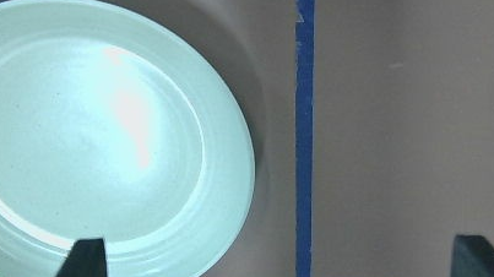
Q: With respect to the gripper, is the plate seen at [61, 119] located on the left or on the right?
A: left
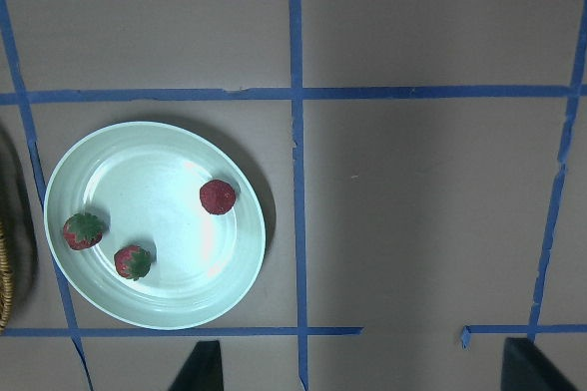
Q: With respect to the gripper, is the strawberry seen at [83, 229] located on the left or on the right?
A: left
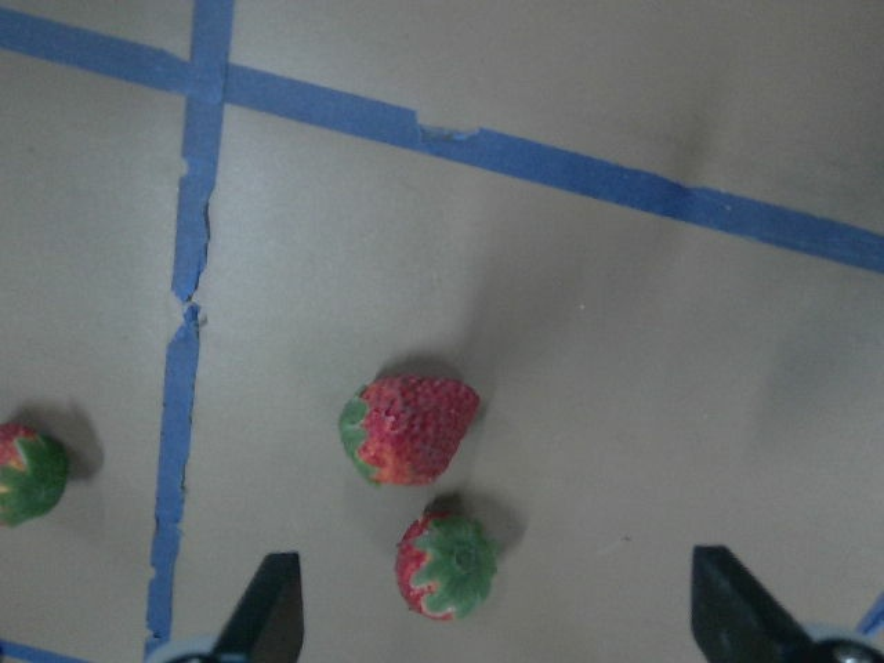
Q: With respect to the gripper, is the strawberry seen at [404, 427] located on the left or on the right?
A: left
